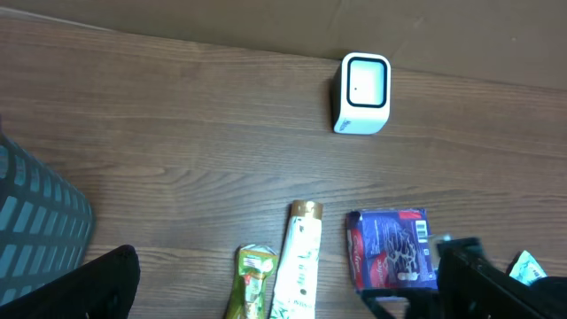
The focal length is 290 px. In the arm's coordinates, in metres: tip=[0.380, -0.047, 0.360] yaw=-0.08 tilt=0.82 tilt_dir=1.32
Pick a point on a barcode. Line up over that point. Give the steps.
Barcode: at (420, 222)
Where the gripper would land: (239, 263)
Gap right in the picture ≈ 0.267 m
Gap up in the picture ≈ 0.061 m
Picture right, in the arm's axes = (cos(yaw), sin(yaw)) = (cos(-0.08), sin(-0.08)) = (0.997, -0.080)
Picture up, in the arm's axes = (-sin(yaw), cos(yaw)) = (0.080, 0.997)
Move = gap right * picture right + gap up * picture up = 0.267 * (0.997, -0.080) + 0.061 * (0.080, 0.997) = (0.271, 0.039) m
Target = tip + move = (0.380, -0.047) + (0.271, 0.039) = (0.651, -0.008) m
Distance to move = sqrt(0.271^2 + 0.039^2) = 0.274 m
Already lined up (within 0.02 m)? 0.274 >= 0.02, so no
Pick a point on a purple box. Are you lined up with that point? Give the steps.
Purple box: at (386, 231)
Where the gripper would land: (239, 263)
Gap right in the picture ≈ 0.214 m
Gap up in the picture ≈ 0.046 m
Picture right, in the arm's axes = (cos(yaw), sin(yaw)) = (cos(-0.08), sin(-0.08)) = (0.997, -0.080)
Picture up, in the arm's axes = (-sin(yaw), cos(yaw)) = (0.080, 0.997)
Move = gap right * picture right + gap up * picture up = 0.214 * (0.997, -0.080) + 0.046 * (0.080, 0.997) = (0.217, 0.029) m
Target = tip + move = (0.380, -0.047) + (0.217, 0.029) = (0.597, -0.018) m
Distance to move = sqrt(0.217^2 + 0.029^2) = 0.219 m
Lined up (within 0.02 m)? 0.219 >= 0.02, so no
